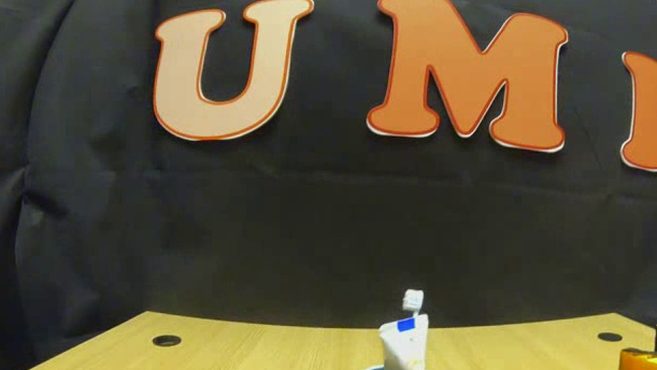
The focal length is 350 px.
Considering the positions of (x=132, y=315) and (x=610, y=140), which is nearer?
(x=610, y=140)

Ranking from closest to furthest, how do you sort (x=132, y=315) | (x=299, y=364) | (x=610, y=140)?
(x=299, y=364), (x=610, y=140), (x=132, y=315)

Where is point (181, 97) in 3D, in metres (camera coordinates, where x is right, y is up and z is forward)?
(-0.283, 0.196, 0.588)

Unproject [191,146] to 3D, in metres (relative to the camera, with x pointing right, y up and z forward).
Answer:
(-0.255, 0.087, 0.597)

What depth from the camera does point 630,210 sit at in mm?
543

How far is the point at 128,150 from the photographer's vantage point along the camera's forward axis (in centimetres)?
60.9

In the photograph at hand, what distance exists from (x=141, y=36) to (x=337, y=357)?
0.848m

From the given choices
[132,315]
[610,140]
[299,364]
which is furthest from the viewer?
[132,315]

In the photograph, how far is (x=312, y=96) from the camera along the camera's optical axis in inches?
22.62

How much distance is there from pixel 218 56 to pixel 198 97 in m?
0.096

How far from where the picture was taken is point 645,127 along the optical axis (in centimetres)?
52.4

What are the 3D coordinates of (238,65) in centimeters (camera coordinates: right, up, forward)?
(-17.1, 25.3, 57.9)

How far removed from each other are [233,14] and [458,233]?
660mm

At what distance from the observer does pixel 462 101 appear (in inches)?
21.90

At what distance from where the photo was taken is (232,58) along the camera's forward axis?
58.1cm

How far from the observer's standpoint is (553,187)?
56.4cm

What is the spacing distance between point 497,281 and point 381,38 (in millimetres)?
573

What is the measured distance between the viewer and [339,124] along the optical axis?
0.577m

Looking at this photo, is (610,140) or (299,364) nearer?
(299,364)

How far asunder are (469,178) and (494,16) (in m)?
0.380

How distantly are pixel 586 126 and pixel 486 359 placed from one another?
0.561 meters

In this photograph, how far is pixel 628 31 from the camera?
0.505 m
